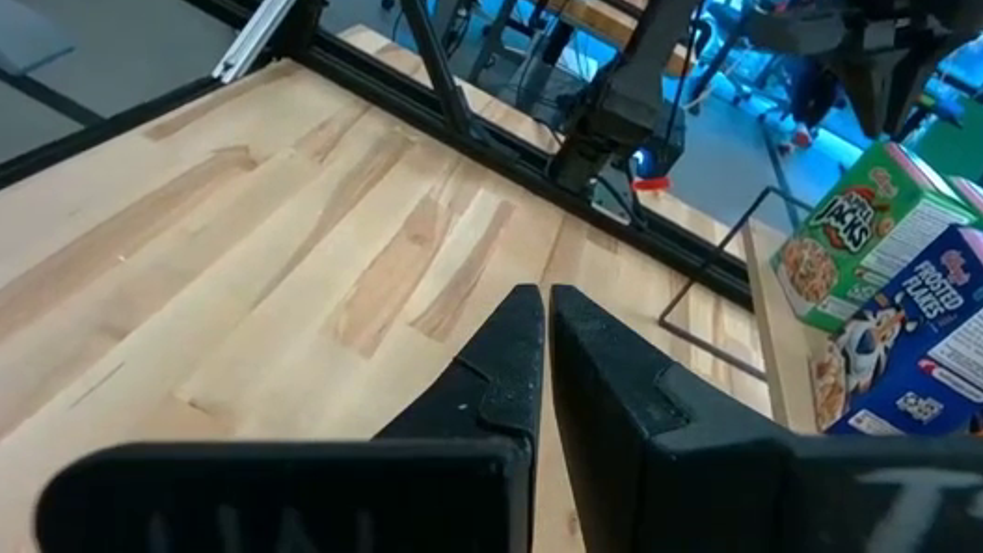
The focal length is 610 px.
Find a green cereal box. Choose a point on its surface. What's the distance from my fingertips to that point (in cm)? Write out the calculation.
Where the fingertips would meet: at (559, 319), depth: about 10.9 cm
Green cereal box: at (888, 207), depth: about 39.2 cm
Forward = object depth - fingertip depth = 39.2 - 10.9 = 28.3 cm
Right of the fingertips: about 24.3 cm
Down from the fingertips: about -2.4 cm
Straight-line distance = sqrt(forward^2 + right^2 + down^2) = sqrt(28.3^2 + 24.3^2 + (-2.4)^2) = 37.4 cm
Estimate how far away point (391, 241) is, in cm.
54.5
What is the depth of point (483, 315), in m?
0.521
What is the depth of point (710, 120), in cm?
419.5
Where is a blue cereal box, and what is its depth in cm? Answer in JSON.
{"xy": [959, 328], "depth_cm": 28.7}
